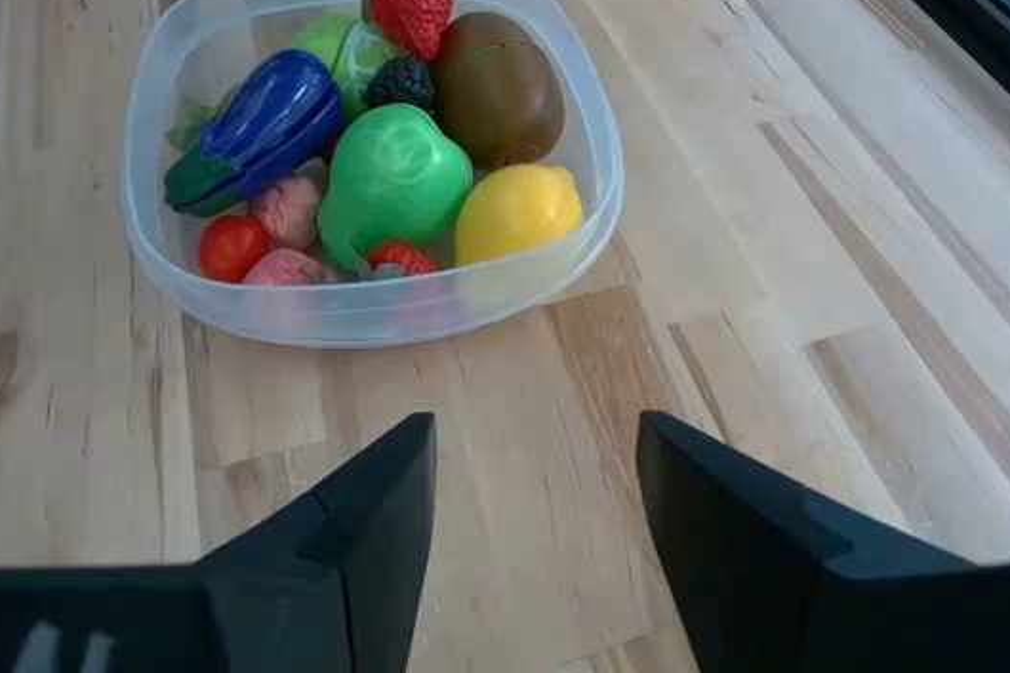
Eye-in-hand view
Question: Say the purple eggplant is blown leftward. Does it drift toward the middle or the edge of the image?
Answer: The edge

Question: If the brown kiwi slid steadily leftward across the picture while the purple eggplant stayed put, would their side-to-side gap shrink at first?
Answer: Yes

Question: After turning the picture upside down, would the brown kiwi end up nearer the top edge than the yellow lemon?
Answer: No

Question: If y coordinates were measured upward from the bottom edge of the photo, which of the brown kiwi or the yellow lemon would have the larger y?
Answer: The brown kiwi

